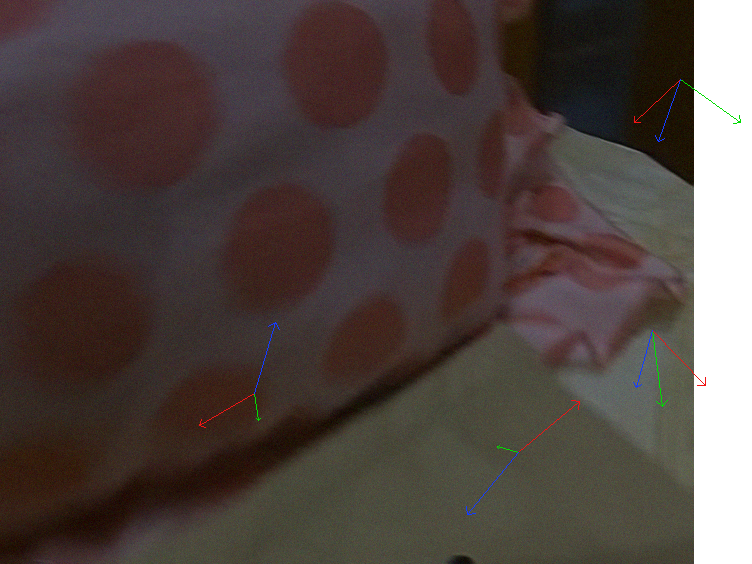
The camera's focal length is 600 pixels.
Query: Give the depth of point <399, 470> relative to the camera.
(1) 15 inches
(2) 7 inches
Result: (2) 7 inches
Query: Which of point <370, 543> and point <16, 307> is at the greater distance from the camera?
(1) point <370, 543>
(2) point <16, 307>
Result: (1) point <370, 543>
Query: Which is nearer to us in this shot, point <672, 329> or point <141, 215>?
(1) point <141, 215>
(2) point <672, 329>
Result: (1) point <141, 215>
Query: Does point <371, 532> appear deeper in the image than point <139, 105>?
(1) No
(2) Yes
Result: (2) Yes
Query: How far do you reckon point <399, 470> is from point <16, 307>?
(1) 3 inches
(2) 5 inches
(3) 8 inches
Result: (2) 5 inches
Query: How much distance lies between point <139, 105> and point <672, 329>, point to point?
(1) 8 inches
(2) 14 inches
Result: (1) 8 inches
